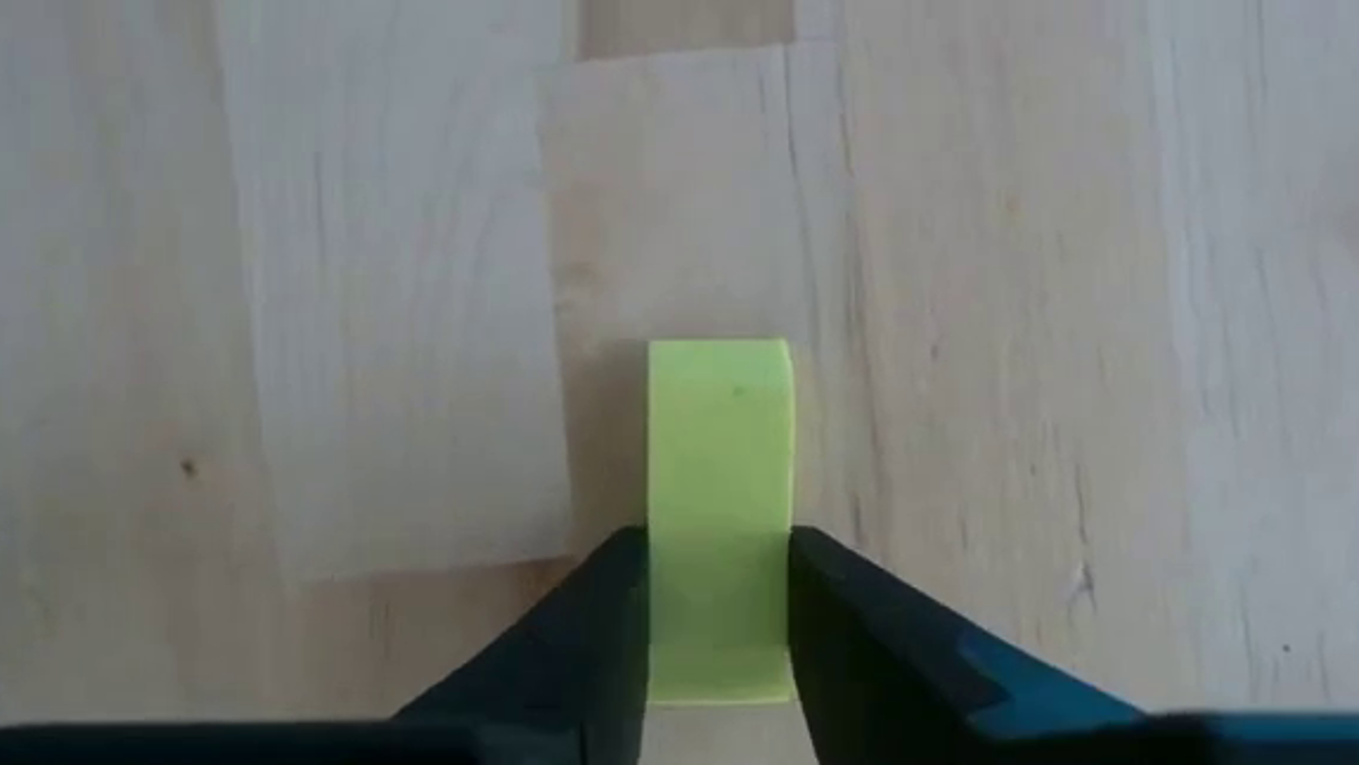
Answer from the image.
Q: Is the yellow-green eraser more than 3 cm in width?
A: nope
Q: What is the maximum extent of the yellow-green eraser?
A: 4.3 cm
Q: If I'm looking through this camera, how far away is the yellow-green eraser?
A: 9.1 cm
